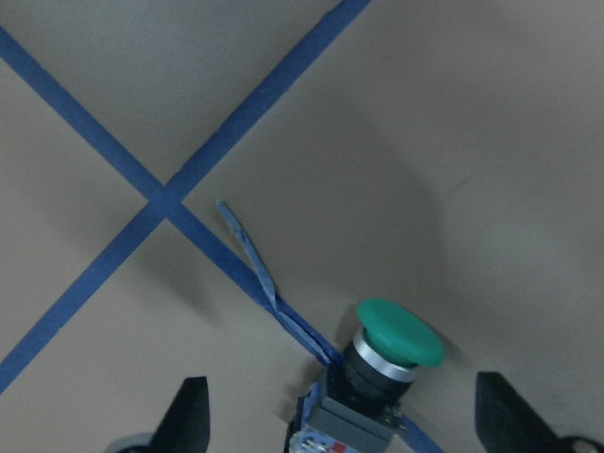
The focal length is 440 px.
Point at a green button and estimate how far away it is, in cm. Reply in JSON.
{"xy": [397, 334], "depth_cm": 17.3}
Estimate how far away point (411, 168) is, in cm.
18.7
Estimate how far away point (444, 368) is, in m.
0.203
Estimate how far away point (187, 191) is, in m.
0.195
